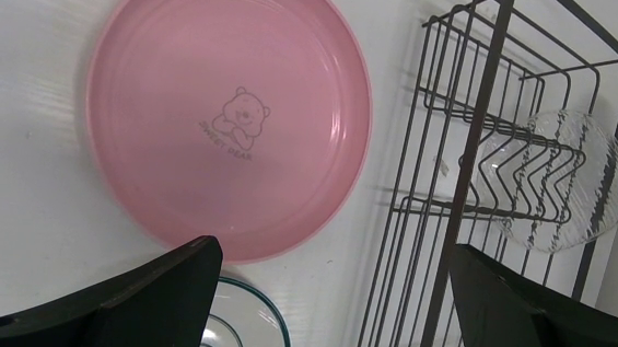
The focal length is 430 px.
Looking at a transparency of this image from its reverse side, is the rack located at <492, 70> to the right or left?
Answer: left
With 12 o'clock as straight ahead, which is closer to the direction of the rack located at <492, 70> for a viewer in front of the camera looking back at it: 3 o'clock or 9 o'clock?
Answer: 9 o'clock
